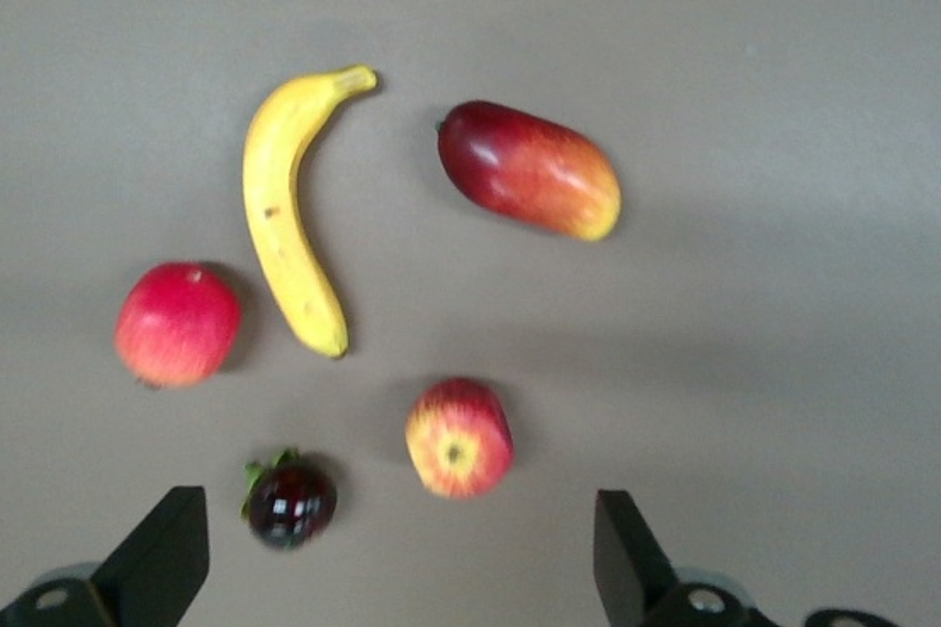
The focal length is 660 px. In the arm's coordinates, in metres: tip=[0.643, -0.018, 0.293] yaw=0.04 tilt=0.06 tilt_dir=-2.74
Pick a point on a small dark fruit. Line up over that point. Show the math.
Small dark fruit: at (291, 502)
Spot straight below the gripper: (452, 318)
Offset right in the image ≈ -0.107 m
Offset up in the image ≈ -0.115 m
Image right, in the arm's axes = (cos(yaw), sin(yaw)) = (cos(0.04), sin(0.04)) = (0.999, 0.040)
Image up, in the arm's axes = (-sin(yaw), cos(yaw)) = (-0.040, 0.999)
Move = offset right × image right + offset up × image up = -0.107 × (0.999, 0.040) + (-0.115) × (-0.040, 0.999) = (-0.102, -0.119) m
New position = tip + move = (0.643, -0.018) + (-0.102, -0.119) = (0.541, -0.137) m
Length of the move = √((-0.102)² + (-0.119)²) = 0.157 m
Lined up to begin with (within 0.02 m)? 0.157 ≥ 0.02, so no
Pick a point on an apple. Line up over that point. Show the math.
Apple: at (457, 425)
Spot straight below the gripper: (452, 318)
Offset right in the image ≈ 0.005 m
Offset up in the image ≈ -0.055 m
Image right, in the arm's axes = (cos(yaw), sin(yaw)) = (cos(0.04), sin(0.04)) = (0.999, 0.040)
Image up, in the arm's axes = (-sin(yaw), cos(yaw)) = (-0.040, 0.999)
Move = offset right × image right + offset up × image up = 0.005 × (0.999, 0.040) + (-0.055) × (-0.040, 0.999) = (0.007, -0.055) m
New position = tip + move = (0.643, -0.018) + (0.007, -0.055) = (0.650, -0.073) m
Length of the move = √(0.007² + (-0.055)²) = 0.055 m
Lined up to begin with (within 0.02 m)? 0.055 ≥ 0.02, so no
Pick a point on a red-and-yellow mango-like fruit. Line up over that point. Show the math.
Red-and-yellow mango-like fruit: at (522, 165)
Spot straight below the gripper: (452, 318)
Offset right in the image ≈ 0.045 m
Offset up in the image ≈ 0.100 m
Image right, in the arm's axes = (cos(yaw), sin(yaw)) = (cos(0.04), sin(0.04)) = (0.999, 0.040)
Image up, in the arm's axes = (-sin(yaw), cos(yaw)) = (-0.040, 0.999)
Move = offset right × image right + offset up × image up = 0.045 × (0.999, 0.040) + 0.100 × (-0.040, 0.999) = (0.041, 0.102) m
New position = tip + move = (0.643, -0.018) + (0.041, 0.102) = (0.684, 0.084) m
Length of the move = √(0.041² + 0.102²) = 0.110 m
Lined up to begin with (within 0.02 m)? 0.110 ≥ 0.02, so no
